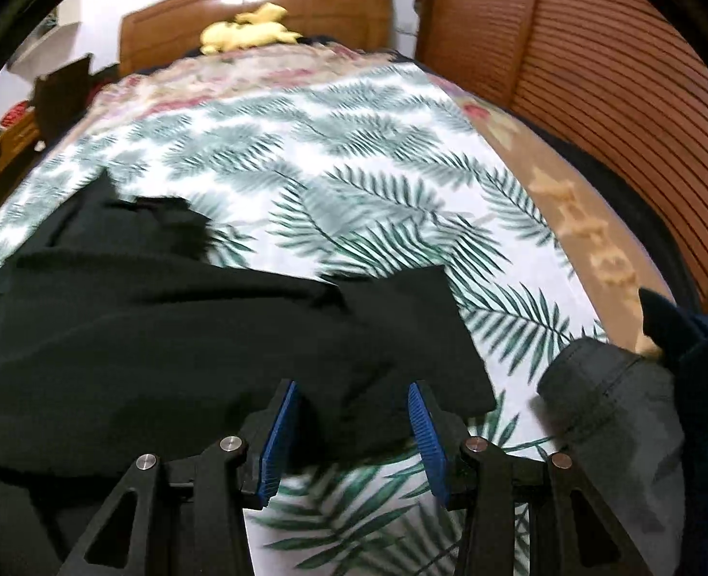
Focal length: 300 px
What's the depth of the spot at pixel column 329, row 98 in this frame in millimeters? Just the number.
480
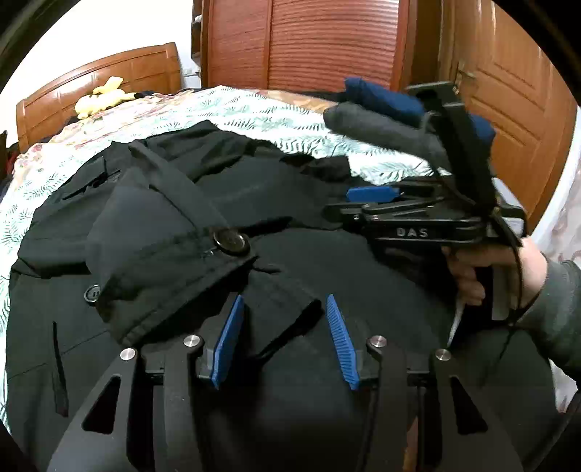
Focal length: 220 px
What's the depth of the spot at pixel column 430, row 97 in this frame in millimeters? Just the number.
96
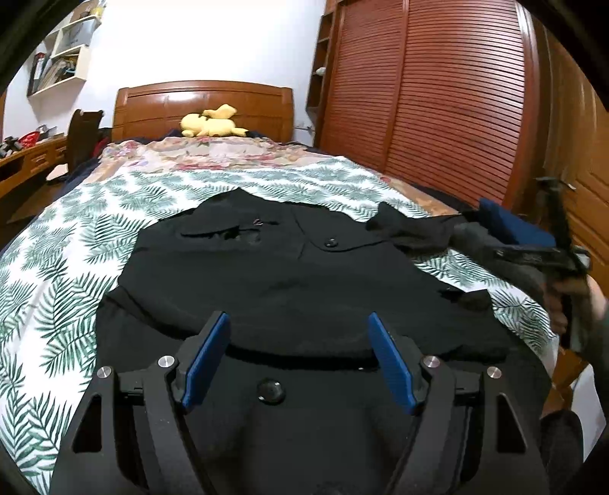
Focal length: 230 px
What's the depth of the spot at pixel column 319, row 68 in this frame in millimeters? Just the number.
1375
